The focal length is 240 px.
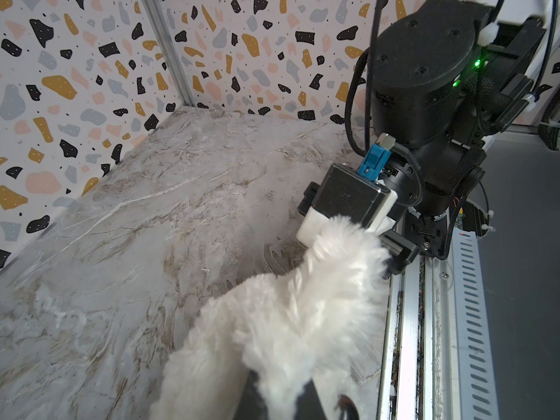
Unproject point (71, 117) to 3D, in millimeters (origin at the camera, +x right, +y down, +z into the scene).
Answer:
(-494, -203, 564)

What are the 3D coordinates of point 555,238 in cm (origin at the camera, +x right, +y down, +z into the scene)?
(47.2, 4.5, 40.8)

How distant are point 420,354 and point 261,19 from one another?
0.77 meters

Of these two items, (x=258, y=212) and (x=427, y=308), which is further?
(x=258, y=212)

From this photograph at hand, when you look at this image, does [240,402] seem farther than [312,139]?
No

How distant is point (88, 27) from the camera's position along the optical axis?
1.864ft

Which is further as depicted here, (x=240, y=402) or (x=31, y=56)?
(x=31, y=56)

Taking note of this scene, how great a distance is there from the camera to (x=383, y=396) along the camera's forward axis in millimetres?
293

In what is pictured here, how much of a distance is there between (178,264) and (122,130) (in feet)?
1.54

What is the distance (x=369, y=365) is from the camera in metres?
0.32

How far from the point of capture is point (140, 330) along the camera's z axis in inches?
14.45

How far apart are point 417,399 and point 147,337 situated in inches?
15.33

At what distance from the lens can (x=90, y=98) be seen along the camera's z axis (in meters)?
0.59

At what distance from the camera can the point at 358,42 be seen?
61.0cm

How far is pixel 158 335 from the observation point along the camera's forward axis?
0.36 metres

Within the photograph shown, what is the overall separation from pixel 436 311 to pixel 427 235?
0.12 metres

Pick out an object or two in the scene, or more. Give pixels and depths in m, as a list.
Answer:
- teddy bear [273, 328]: 0.075 m

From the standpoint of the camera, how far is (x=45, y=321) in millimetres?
387
